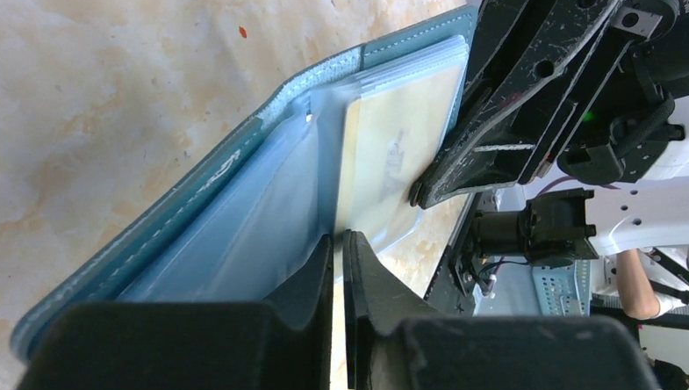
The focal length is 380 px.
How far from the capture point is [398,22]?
407mm

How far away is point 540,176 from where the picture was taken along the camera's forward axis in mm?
214

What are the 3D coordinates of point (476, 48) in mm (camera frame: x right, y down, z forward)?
(62, -69, 176)

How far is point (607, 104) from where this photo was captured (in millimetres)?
253

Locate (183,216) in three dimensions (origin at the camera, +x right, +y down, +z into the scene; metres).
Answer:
(-0.039, 0.005, 0.091)

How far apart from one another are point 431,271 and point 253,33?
315mm

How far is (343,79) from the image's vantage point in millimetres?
113

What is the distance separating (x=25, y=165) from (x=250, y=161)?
109 mm

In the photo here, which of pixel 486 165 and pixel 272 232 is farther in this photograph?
pixel 486 165

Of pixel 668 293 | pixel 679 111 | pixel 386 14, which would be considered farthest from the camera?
pixel 668 293

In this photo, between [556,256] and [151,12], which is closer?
[151,12]

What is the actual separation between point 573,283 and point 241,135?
0.856m

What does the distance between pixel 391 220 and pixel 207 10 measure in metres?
0.161

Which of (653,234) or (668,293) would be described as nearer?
(653,234)

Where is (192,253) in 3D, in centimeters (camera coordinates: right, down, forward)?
(-3.7, 1.4, 9.3)

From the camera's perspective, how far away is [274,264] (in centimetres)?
12.1

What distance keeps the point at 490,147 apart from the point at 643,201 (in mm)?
329

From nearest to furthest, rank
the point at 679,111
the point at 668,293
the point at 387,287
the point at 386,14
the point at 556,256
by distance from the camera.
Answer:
the point at 387,287, the point at 679,111, the point at 386,14, the point at 556,256, the point at 668,293

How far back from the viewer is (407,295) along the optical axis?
87 millimetres

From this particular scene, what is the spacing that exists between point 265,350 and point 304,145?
0.284 ft

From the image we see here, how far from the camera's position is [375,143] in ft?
0.428

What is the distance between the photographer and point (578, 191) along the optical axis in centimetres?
45.1

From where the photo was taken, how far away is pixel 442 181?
0.173 m
